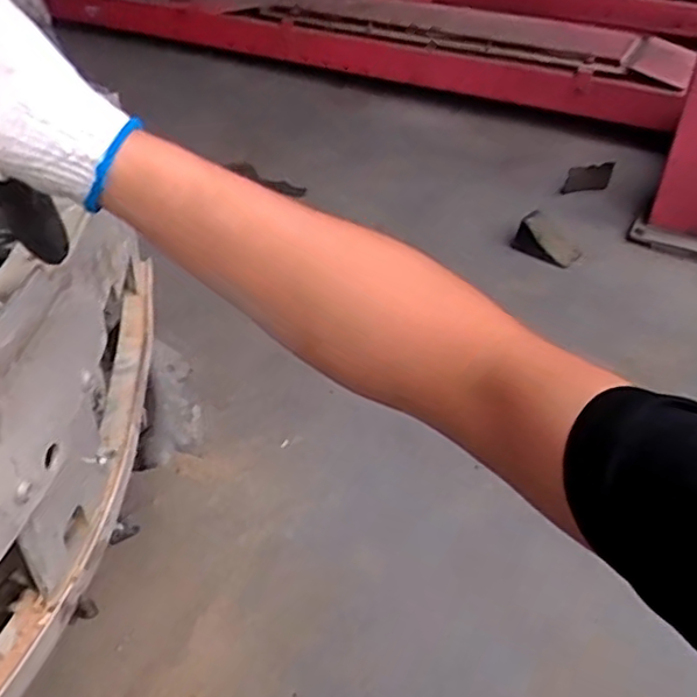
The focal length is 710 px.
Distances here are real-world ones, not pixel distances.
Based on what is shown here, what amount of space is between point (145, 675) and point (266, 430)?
1.461 feet

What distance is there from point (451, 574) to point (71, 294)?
0.723 m

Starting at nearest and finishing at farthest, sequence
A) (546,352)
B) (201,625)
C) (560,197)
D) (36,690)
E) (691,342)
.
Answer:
1. (546,352)
2. (36,690)
3. (201,625)
4. (691,342)
5. (560,197)

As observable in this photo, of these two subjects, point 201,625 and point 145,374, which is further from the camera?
point 201,625

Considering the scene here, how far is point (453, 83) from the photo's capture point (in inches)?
100.68

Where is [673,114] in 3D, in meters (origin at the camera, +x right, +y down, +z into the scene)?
(1.101, -0.792, 2.417)

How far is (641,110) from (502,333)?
7.735ft

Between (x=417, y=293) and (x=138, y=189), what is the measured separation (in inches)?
6.01

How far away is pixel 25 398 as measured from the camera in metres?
0.453

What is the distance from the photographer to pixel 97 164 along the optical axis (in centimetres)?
33.6

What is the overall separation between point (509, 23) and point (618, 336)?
1483 millimetres

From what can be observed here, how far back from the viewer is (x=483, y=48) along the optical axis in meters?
2.513

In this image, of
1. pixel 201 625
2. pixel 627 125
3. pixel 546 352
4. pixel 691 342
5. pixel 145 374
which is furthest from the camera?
pixel 627 125

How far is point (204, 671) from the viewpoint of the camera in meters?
0.951

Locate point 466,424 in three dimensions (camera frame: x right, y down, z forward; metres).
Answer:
(0.064, 0.041, 0.386)

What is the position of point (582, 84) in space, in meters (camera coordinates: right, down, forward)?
(0.753, -0.851, 2.297)

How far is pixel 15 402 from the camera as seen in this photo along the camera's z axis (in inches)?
17.46

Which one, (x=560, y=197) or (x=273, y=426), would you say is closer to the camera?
(x=273, y=426)

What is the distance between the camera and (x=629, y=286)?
1.729 metres

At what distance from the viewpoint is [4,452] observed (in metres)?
0.437

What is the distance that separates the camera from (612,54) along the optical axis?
2.455 metres

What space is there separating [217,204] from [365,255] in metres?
0.081
